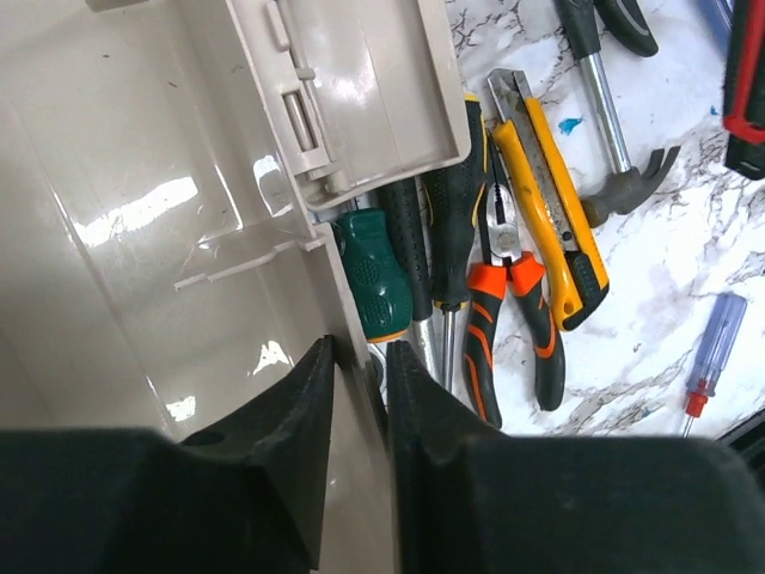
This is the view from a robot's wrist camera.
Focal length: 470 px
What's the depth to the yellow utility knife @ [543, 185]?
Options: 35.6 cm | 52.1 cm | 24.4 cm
24.4 cm
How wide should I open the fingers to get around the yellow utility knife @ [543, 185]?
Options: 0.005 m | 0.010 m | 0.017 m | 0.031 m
0.031 m
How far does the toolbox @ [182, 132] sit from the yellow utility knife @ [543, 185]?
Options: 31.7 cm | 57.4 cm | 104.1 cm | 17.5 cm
17.5 cm
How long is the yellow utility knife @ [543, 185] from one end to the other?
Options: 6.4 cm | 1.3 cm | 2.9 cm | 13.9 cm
13.9 cm
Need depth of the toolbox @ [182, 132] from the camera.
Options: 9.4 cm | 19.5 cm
19.5 cm
